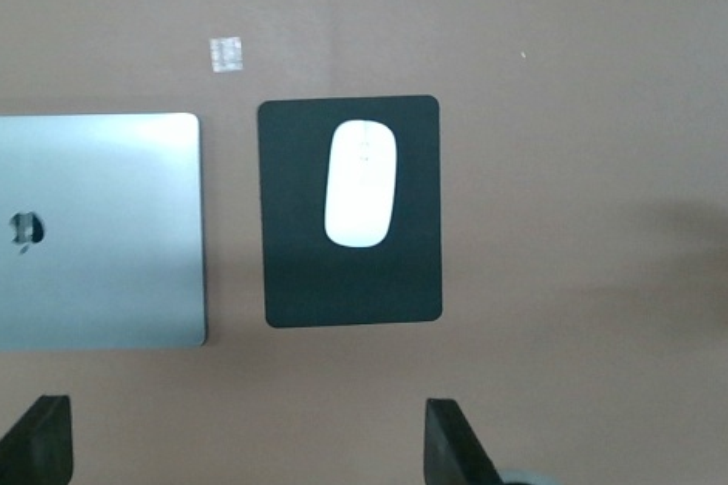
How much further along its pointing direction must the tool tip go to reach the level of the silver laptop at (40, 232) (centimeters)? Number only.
36.5
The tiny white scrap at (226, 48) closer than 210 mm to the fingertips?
No.
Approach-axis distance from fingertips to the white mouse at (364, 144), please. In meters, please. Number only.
0.379
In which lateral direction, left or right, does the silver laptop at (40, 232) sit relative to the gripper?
left
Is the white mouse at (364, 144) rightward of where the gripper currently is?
Yes.
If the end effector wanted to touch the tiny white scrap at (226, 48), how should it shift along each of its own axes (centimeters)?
left by 4.4; up by 15.1; forward by 37.7
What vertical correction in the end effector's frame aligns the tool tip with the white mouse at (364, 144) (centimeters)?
up by 6.6
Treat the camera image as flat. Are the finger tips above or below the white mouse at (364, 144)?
Below.
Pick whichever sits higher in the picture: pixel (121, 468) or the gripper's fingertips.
The gripper's fingertips.
